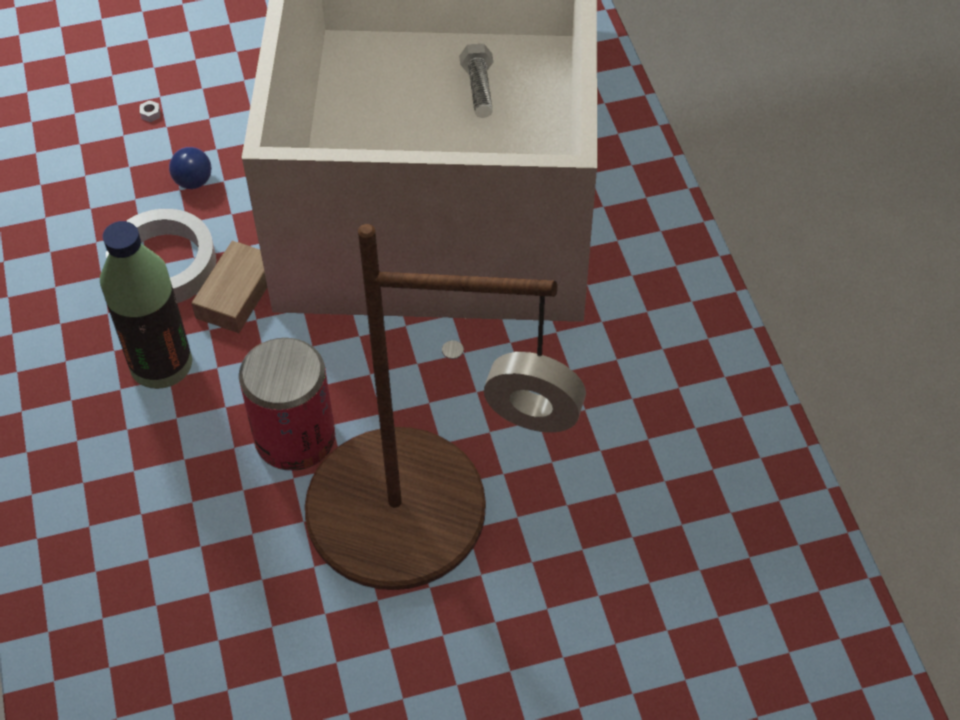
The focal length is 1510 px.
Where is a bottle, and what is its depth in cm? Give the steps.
Location: (143, 309)
Endpoints: (110, 315), (174, 293)
Size in pixels = √((174 - 110)² + (315 - 293)²) = 68 px
True size ≈ 5.9 cm
Depth = focal length · true size / size in pixels = 1510 · 5.9 / 68 = 131.0 cm
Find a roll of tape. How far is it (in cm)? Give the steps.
Location: (540, 379)
Endpoints: (488, 376), (581, 407)
Size in pixels = √((581 - 488)² + (407 - 376)²) = 98 px
True size ≈ 6.9 cm
Depth = focal length · true size / size in pixels = 1510 · 6.9 / 98 = 106.3 cm
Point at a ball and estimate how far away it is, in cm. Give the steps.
Location: (190, 168)
Endpoints: (169, 168), (211, 168)
Size in pixels = 211 - 169 = 42 px
True size ≈ 4.2 cm
Depth = focal length · true size / size in pixels = 1510 · 4.2 / 42 = 151.0 cm
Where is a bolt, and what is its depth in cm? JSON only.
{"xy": [478, 75], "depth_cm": 160.3}
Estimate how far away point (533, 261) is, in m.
1.380
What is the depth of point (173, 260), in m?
1.498
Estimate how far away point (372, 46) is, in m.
1.663
